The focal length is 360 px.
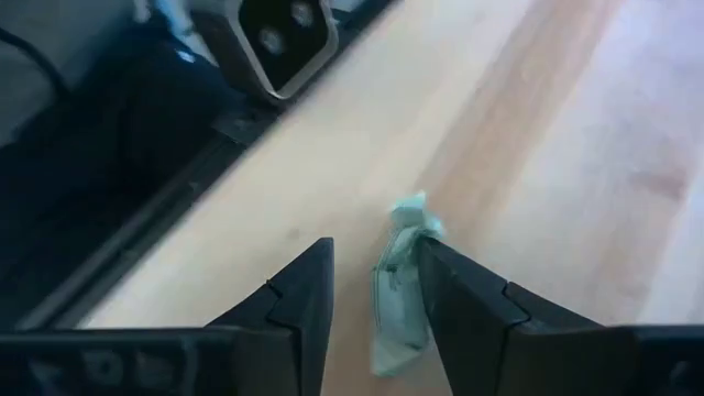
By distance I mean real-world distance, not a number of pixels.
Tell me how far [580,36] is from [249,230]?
0.523ft

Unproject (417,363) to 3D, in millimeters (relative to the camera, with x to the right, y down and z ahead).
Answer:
(18, 45, 96)

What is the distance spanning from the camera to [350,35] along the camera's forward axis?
0.18 meters

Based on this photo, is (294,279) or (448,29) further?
(448,29)

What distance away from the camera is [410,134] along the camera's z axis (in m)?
0.14

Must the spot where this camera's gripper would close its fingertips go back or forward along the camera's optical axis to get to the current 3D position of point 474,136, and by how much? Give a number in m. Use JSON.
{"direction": "forward", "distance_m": 0.026}

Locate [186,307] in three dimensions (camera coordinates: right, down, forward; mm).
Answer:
(-55, 37, 120)

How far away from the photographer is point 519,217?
0.376 feet

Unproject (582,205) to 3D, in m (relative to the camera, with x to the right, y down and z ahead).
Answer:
(0.074, 0.003, 0.113)

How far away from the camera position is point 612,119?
5.02 inches

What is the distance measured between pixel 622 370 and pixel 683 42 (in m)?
0.16

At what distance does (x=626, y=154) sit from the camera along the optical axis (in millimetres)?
119

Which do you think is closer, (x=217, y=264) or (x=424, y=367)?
(x=424, y=367)

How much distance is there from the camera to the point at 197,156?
159 millimetres

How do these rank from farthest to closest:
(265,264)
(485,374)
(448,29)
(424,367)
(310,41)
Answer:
1. (448,29)
2. (310,41)
3. (265,264)
4. (424,367)
5. (485,374)

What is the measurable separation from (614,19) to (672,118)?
58mm

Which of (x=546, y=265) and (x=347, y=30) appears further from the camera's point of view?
(x=347, y=30)

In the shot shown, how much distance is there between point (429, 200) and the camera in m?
0.12

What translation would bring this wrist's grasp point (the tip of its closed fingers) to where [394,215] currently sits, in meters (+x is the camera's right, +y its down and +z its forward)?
(0.004, -0.012, 0.011)

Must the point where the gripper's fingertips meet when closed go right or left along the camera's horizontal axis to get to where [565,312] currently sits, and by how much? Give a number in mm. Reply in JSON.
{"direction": "right", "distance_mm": 29}

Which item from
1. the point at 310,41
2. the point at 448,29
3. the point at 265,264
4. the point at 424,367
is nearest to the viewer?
the point at 424,367

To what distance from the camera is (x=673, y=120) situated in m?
0.12

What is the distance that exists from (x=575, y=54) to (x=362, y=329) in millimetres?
140

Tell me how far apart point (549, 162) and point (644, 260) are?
40 millimetres

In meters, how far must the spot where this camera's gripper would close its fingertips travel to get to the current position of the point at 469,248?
0.03

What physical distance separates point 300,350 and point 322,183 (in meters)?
0.08

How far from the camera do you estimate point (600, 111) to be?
0.427 feet
